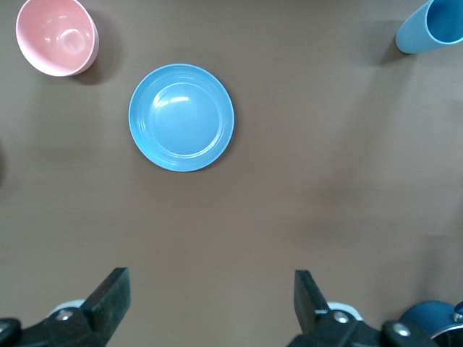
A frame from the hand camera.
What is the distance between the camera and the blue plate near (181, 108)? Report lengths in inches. 21.2 inches.
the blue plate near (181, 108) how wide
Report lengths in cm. 19.9 centimetres.
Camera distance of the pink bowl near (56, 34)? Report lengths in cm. 51.6 centimetres.
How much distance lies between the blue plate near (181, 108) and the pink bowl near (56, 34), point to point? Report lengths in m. 0.266 metres.
